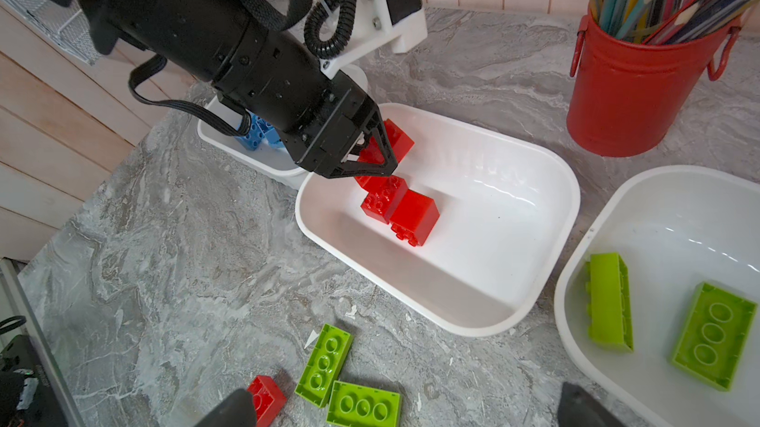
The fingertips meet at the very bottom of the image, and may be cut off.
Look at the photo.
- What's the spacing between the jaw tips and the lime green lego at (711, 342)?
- Distance is 25.0cm.
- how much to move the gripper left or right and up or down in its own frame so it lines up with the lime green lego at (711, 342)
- Go 21.5cm right and 7.7cm down.
